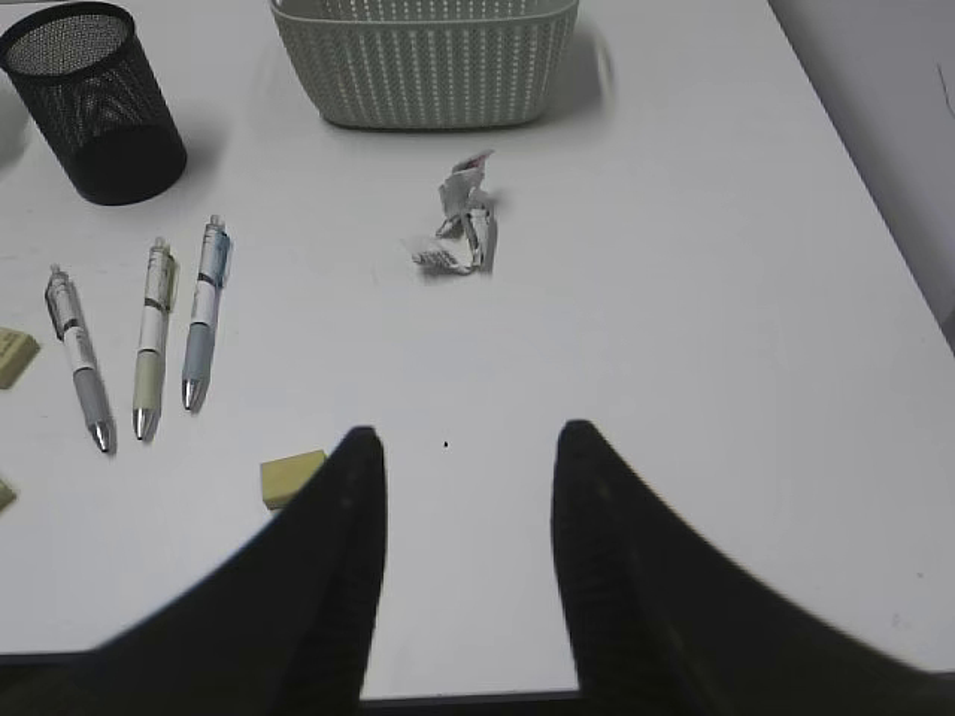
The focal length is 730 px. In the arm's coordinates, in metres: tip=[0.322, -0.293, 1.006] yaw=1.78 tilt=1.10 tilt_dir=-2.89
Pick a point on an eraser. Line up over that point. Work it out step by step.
Eraser: at (284, 476)
Spot straight below the gripper: below the image
Error right in the image ≈ -0.105 m
Error up in the image ≈ 0.114 m
Image right, in the arm's axes = (cos(yaw), sin(yaw)) = (cos(1.78), sin(1.78)) = (-0.208, 0.978)
Image up, in the arm's axes = (-sin(yaw), cos(yaw)) = (-0.978, -0.208)
Move = error right × image right + error up × image up = -0.105 × (-0.208, 0.978) + 0.114 × (-0.978, -0.208) = (-0.090, -0.126) m
Goal = tip + move = (0.322, -0.293) + (-0.090, -0.126) = (0.232, -0.419) m
Distance to move = √((-0.090)² + (-0.126)²) = 0.155 m
Lined up before the move (within 0.02 m)? 0.155 ≥ 0.02, so no
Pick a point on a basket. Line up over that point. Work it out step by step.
Basket: at (379, 63)
Spot straight below the gripper: below the image
Error right in the image ≈ -0.064 m
Error up in the image ≈ 0.381 m
Image right, in the arm's axes = (cos(yaw), sin(yaw)) = (cos(1.78), sin(1.78)) = (-0.208, 0.978)
Image up, in the arm's axes = (-sin(yaw), cos(yaw)) = (-0.978, -0.208)
Move = error right × image right + error up × image up = -0.064 × (-0.208, 0.978) + 0.381 × (-0.978, -0.208) = (-0.359, -0.142) m
Goal = tip + move = (0.322, -0.293) + (-0.359, -0.142) = (-0.037, -0.435) m
Distance to move = √((-0.359)² + (-0.142)²) = 0.386 m
Lined up before the move (within 0.02 m)? 0.386 ≥ 0.02, so no
